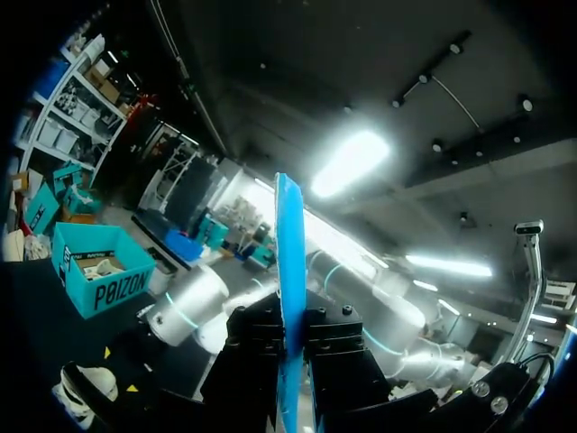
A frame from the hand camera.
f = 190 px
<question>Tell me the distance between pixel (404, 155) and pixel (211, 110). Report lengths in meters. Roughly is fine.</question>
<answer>4.5</answer>
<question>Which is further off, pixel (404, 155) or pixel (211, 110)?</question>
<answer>pixel (211, 110)</answer>
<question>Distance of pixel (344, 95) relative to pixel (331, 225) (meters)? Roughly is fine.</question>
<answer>4.1</answer>
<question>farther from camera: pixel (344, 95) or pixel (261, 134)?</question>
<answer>pixel (261, 134)</answer>
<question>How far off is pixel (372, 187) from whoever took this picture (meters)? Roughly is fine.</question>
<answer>3.6</answer>
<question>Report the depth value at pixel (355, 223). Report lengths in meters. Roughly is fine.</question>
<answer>5.7</answer>
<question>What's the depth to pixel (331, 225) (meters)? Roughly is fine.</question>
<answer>5.8</answer>
